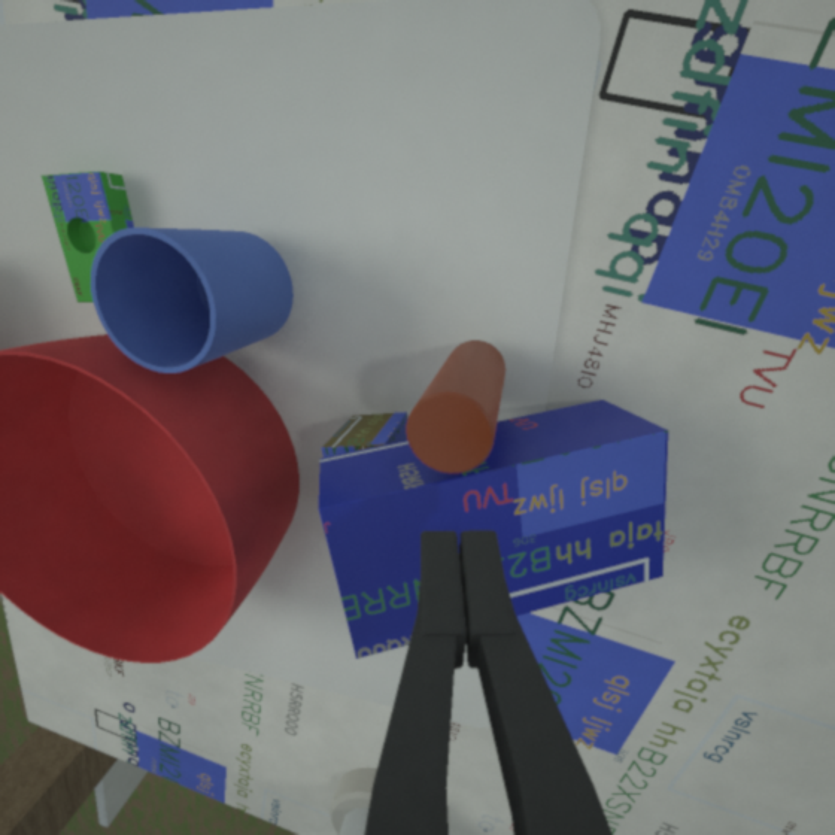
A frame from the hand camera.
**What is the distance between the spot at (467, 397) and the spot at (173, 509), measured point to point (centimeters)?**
25.7 cm.

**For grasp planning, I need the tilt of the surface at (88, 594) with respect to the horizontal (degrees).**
87°.

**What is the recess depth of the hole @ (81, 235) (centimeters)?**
0.8 cm.

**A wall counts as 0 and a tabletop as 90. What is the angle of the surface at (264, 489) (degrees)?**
4°.

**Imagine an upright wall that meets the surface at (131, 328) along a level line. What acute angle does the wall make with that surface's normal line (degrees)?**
90°.

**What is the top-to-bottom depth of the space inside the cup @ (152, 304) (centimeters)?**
6.4 cm.

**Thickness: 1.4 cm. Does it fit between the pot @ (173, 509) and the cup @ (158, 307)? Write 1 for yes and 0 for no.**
0

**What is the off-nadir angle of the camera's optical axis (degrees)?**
25°.

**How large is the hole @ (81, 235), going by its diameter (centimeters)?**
1.8 cm.

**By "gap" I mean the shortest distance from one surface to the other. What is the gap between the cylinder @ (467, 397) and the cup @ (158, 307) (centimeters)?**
8.9 cm.

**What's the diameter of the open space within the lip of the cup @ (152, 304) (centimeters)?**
5.4 cm.

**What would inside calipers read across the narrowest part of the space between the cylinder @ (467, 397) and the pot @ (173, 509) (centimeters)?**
9.8 cm.

